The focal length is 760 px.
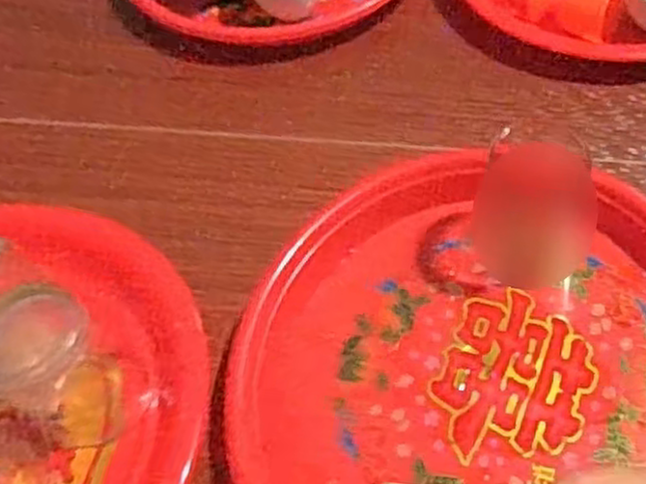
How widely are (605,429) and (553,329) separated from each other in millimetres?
59

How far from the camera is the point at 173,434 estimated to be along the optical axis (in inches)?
16.24

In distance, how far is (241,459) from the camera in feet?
1.271

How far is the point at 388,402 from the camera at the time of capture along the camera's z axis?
40.8 cm

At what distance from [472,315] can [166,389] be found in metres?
0.164

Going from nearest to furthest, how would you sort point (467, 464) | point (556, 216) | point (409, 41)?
point (467, 464), point (556, 216), point (409, 41)

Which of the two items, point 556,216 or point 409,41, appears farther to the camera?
point 409,41

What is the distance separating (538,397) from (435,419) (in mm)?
55

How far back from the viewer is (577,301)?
16.17 inches

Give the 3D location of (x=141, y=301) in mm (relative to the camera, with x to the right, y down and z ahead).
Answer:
(-94, 30, 449)

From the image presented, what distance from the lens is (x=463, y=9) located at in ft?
1.759

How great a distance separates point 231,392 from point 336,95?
25.8 centimetres

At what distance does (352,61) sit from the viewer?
571 mm

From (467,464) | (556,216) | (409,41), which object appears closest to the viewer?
(467,464)

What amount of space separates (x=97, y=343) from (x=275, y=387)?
10.3 centimetres

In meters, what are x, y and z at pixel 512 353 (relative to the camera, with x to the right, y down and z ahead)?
(0.102, 0.061, 0.406)

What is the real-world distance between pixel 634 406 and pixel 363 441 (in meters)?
0.140

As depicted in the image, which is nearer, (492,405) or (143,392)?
(492,405)

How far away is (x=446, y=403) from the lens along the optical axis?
0.399m

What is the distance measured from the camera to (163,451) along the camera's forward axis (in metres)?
0.413

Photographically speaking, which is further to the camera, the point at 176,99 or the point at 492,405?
the point at 176,99

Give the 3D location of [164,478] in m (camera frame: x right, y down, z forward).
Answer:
(-0.071, 0.111, 0.403)

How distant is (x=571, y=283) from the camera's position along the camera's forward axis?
416mm
